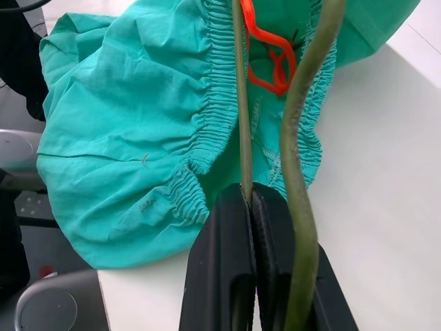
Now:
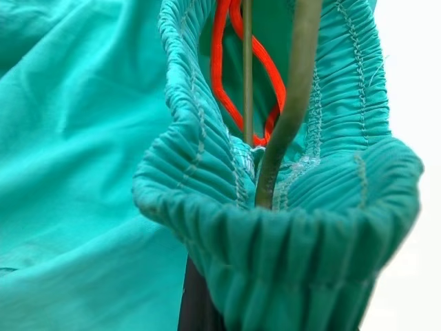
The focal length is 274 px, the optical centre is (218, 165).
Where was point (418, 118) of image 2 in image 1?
[407, 90]
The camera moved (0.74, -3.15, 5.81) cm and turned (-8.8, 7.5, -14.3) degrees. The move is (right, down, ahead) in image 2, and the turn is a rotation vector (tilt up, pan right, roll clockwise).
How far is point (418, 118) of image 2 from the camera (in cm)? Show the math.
Same point in image 1: (407, 90)
Lens distortion: small
Without the rotation = (407, 90) rotated by (8.8, -7.5, 14.3) degrees = (381, 95)
Parallax in x = 381 - 418 = -37 px
Pixels from centre = 381 - 218 = 163 px
Depth = (focal length * move right - pixels from centre * move ahead) / parallax = (274 * 0.74 - 163 * 5.81) / (-37) = (202.76 - 947.03) / (-37) = -744.27 / (-37) = 20.1 cm
